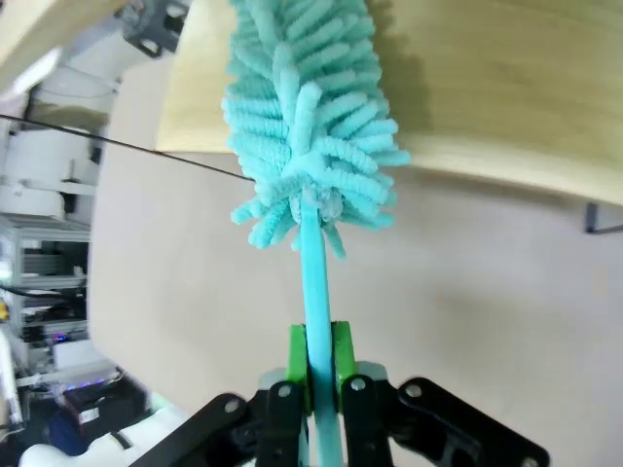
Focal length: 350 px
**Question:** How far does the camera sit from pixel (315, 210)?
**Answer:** 140 millimetres

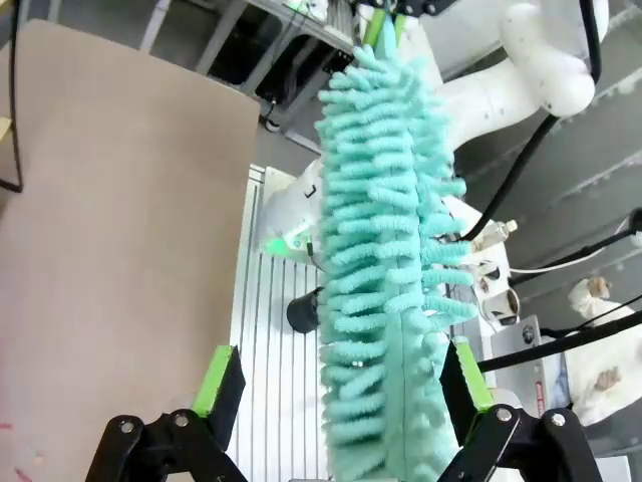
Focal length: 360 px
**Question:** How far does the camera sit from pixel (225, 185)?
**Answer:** 714 millimetres

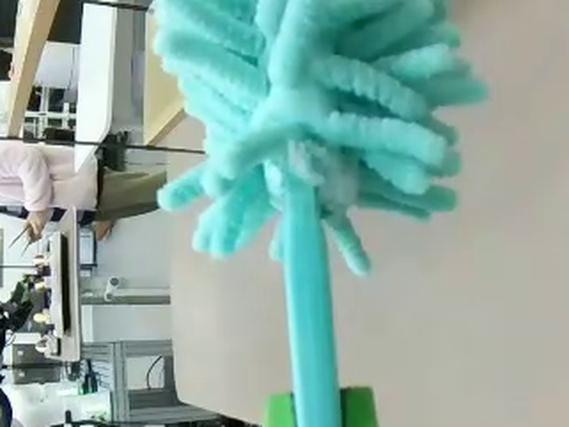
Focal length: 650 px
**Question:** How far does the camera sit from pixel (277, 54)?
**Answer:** 134 millimetres

